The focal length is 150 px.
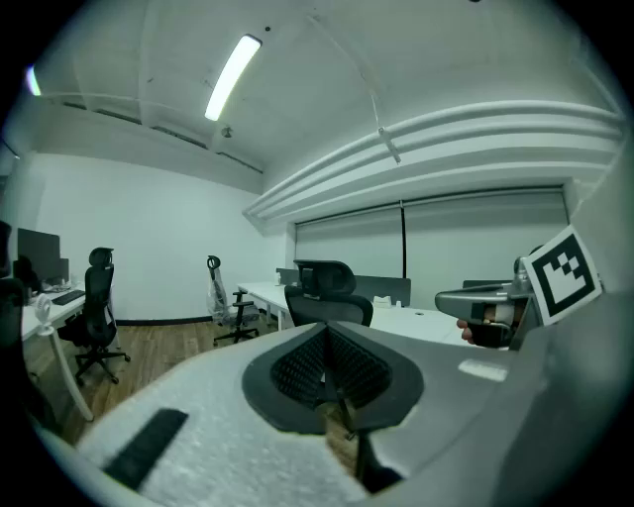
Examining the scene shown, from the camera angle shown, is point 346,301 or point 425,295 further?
point 425,295

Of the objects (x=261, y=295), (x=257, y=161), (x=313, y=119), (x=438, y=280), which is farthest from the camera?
(x=257, y=161)

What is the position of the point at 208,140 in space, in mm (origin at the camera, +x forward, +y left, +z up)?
(2051, 2115, 2138)

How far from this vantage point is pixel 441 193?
43.95 inches

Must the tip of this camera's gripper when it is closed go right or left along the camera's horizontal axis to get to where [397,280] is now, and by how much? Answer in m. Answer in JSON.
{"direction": "right", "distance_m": 0.635}

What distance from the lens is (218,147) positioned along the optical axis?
6.810ft

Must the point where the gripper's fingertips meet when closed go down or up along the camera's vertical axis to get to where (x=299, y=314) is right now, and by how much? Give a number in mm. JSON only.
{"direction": "down", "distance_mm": 300}

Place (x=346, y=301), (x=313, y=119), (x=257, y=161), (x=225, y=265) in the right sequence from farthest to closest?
1. (x=257, y=161)
2. (x=225, y=265)
3. (x=313, y=119)
4. (x=346, y=301)

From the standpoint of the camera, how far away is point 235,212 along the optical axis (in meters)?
2.513

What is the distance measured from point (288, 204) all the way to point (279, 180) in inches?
28.70

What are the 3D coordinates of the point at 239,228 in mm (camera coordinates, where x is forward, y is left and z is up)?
(2561, 1492, 446)

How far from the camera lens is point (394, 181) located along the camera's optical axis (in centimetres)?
131.3

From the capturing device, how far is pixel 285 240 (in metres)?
2.390

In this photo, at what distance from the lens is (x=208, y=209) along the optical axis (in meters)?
2.151

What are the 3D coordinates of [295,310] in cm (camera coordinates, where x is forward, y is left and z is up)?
(81.9, 13.8, -33.4)

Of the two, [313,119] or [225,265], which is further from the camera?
[225,265]

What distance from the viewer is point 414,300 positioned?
4.222 feet

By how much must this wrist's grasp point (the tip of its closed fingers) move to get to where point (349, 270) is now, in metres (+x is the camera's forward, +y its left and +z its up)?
(0.532, -0.120, -0.028)

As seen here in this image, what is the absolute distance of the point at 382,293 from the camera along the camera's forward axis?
1217mm

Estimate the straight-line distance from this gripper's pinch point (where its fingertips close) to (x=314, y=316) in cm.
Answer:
68.3

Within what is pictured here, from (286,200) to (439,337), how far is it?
2.368m

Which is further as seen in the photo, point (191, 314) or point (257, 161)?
point (257, 161)

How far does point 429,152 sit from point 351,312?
137.4 centimetres

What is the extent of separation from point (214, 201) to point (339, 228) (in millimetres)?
2193

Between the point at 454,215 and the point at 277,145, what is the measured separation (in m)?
2.894

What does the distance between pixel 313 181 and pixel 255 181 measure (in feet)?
6.515

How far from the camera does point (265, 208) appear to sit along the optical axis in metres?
2.366
